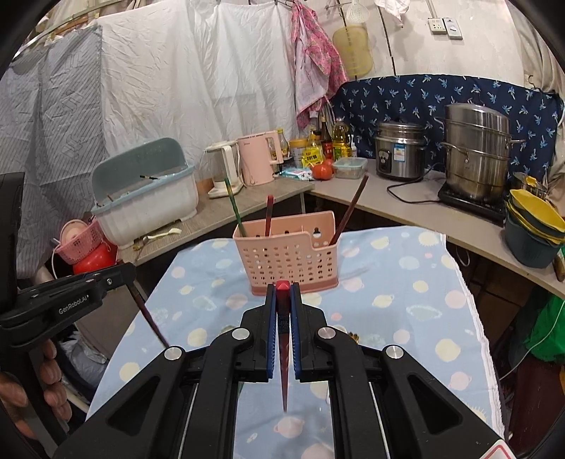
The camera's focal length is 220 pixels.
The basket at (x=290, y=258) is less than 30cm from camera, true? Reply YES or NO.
NO.
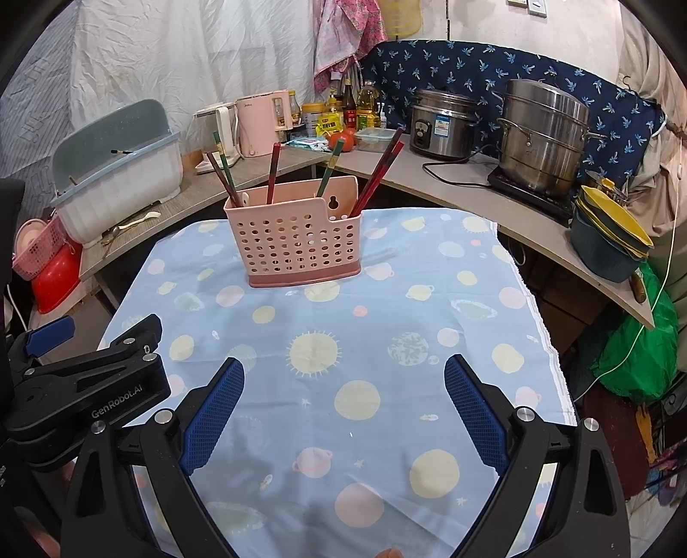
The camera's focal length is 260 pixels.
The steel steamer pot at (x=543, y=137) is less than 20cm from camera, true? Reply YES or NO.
NO.
